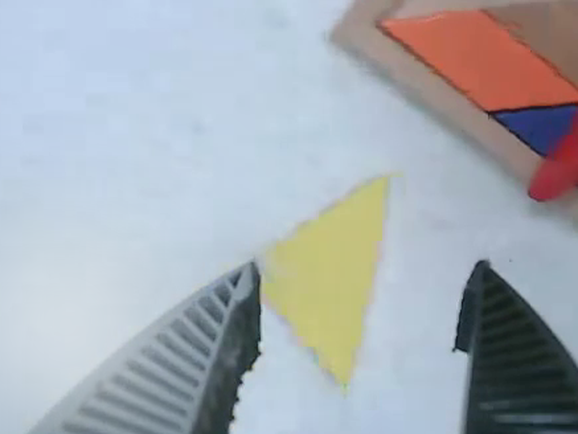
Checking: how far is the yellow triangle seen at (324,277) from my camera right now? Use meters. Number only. 0.26
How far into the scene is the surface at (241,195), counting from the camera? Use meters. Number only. 0.25
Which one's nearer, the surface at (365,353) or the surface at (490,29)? surface at (490,29)
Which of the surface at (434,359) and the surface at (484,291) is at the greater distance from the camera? surface at (434,359)
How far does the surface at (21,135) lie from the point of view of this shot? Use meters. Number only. 0.25
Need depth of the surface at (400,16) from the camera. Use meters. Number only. 0.21
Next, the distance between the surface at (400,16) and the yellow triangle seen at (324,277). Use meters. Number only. 0.11
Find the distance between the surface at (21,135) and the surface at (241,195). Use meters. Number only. 0.09
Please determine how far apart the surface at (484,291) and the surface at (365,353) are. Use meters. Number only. 0.16
